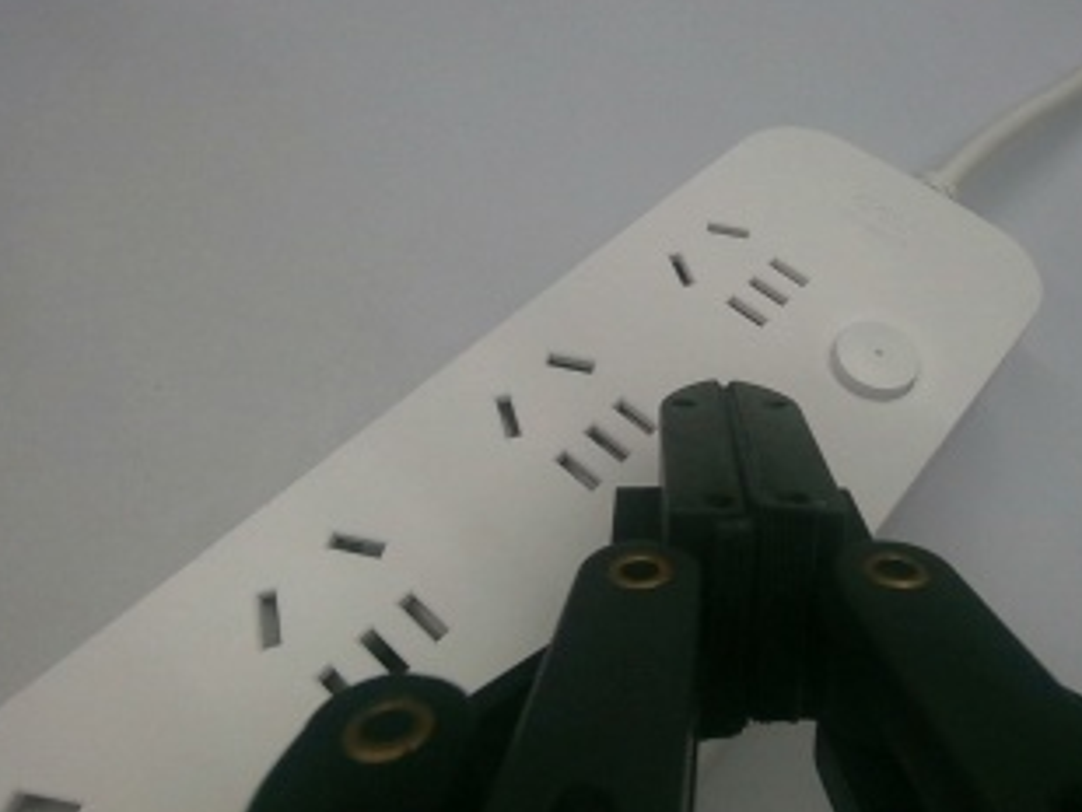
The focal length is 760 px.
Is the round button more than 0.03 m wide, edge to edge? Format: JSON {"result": false}
